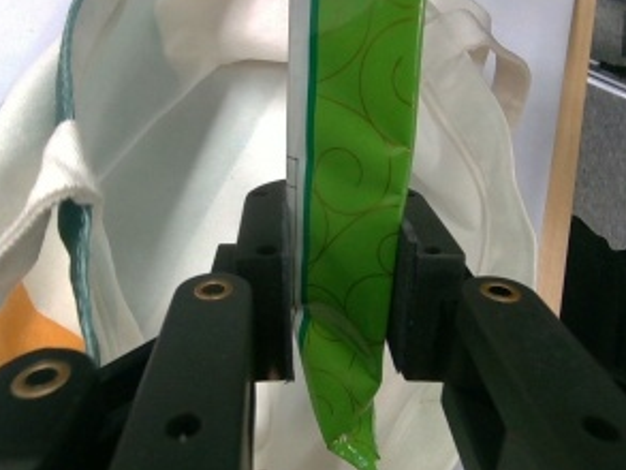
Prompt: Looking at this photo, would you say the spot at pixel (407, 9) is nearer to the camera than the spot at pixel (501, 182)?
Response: Yes

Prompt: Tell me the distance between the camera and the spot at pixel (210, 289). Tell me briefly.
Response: Roughly 7.8 cm.

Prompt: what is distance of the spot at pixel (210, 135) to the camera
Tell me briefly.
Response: Roughly 27.7 cm.

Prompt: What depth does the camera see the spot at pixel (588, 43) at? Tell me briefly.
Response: Approximately 39.0 cm.

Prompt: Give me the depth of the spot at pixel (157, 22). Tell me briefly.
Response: The spot at pixel (157, 22) sits about 24.5 cm away.

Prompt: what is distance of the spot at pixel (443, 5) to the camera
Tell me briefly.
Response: The spot at pixel (443, 5) sits about 23.8 cm away.

